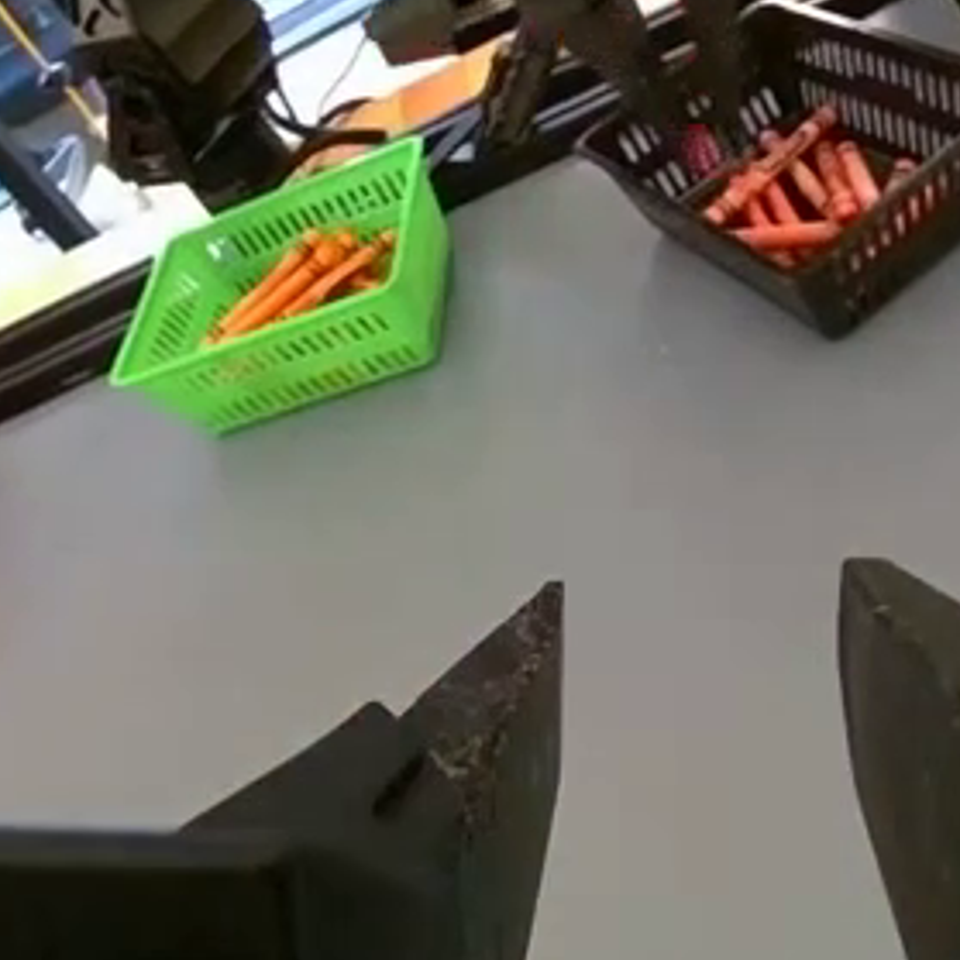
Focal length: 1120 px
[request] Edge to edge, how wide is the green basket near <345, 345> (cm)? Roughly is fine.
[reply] about 16 centimetres
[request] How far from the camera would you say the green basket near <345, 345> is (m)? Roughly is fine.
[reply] about 0.49 metres
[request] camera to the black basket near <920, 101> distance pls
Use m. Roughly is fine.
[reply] about 0.43 metres
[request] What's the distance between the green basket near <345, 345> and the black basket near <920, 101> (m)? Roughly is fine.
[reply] about 0.26 metres
